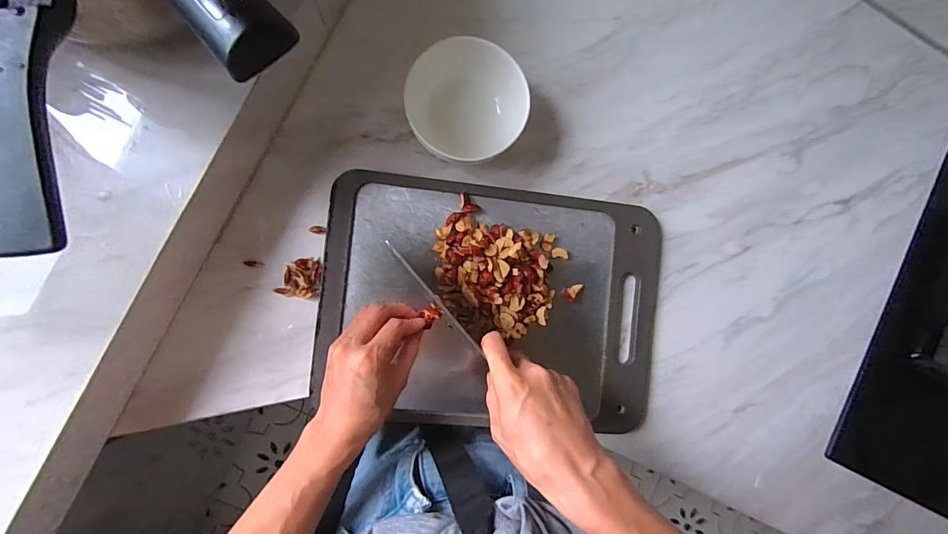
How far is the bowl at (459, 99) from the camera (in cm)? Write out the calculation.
Edges: (402, 100), (531, 100)
Physical span ≈ 12.6 cm
Span in pixels = 531 - 402 = 129 px
Focal length ≈ 430 px
Depth = focal length · physical span / span in pixels = 430 · 12.6 / 129 = 42.0 cm
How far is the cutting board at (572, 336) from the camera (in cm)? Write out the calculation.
Edges: (322, 284), (655, 319)
Physical span ≈ 34.5 cm
Span in pixels = √((655 - 322)² + (319 - 284)²) = 335 px
Depth = focal length · physical span / span in pixels = 430 · 34.5 / 335 = 44.3 cm
